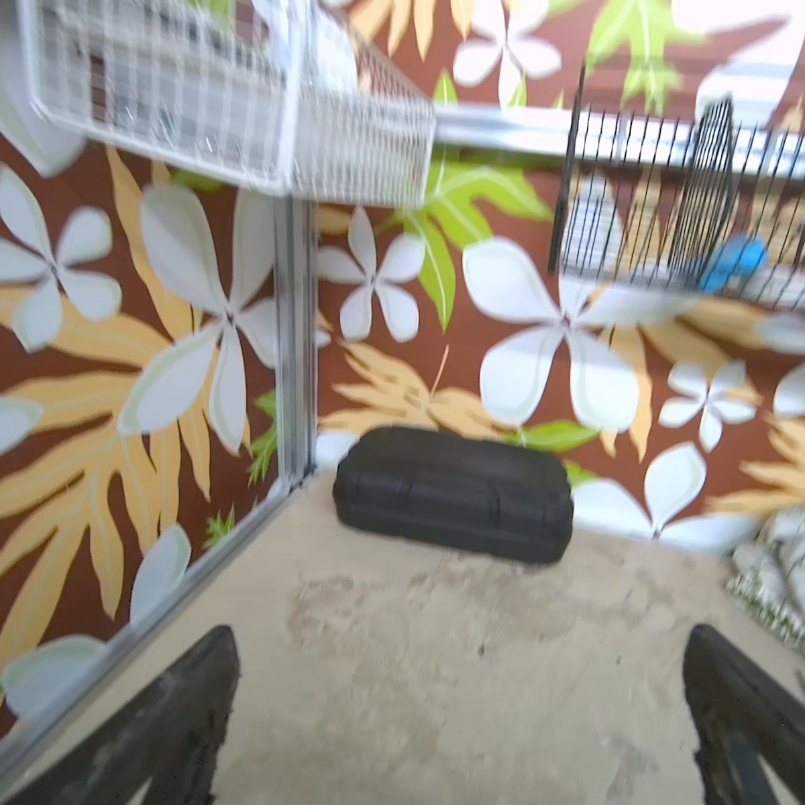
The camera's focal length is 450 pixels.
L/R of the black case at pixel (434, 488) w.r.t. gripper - left
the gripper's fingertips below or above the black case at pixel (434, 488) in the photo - below
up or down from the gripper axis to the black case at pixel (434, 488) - down
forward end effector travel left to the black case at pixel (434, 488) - 11.7 inches
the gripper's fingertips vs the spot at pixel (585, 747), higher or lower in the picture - higher
